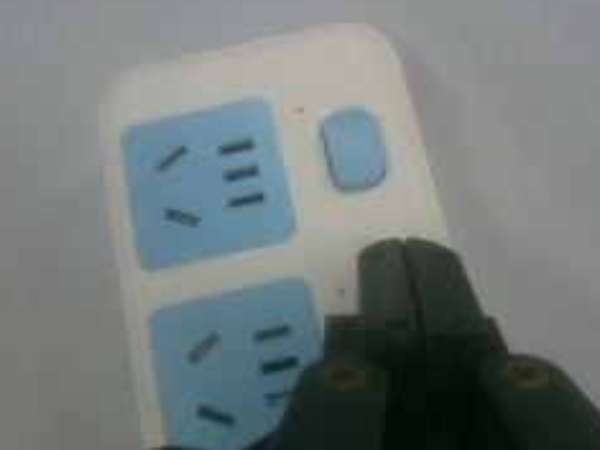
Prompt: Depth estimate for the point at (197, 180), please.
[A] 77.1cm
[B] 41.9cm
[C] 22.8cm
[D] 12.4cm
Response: D

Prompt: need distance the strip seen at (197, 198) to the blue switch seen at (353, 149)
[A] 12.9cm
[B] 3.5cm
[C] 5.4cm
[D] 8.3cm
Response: B

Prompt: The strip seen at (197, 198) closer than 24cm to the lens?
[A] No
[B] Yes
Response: B

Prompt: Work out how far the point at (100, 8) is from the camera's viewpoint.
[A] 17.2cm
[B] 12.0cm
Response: A

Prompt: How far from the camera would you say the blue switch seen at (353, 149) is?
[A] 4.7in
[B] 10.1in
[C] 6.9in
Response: A

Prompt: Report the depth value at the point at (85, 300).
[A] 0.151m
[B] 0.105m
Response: A

